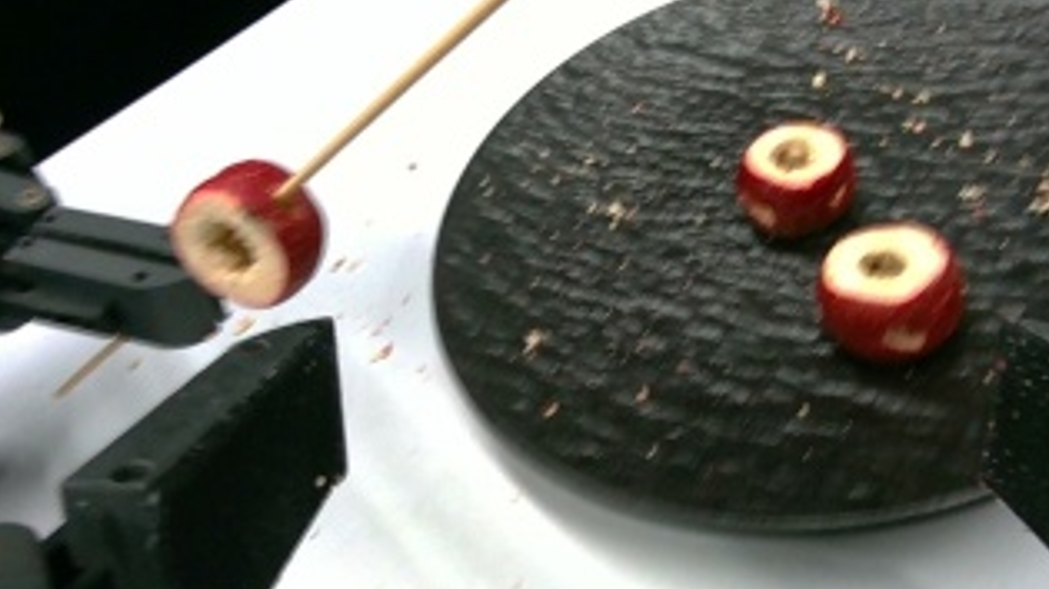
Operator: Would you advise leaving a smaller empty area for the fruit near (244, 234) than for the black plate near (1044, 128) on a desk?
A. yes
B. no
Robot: A
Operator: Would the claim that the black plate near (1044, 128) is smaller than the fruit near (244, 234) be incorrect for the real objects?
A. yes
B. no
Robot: A
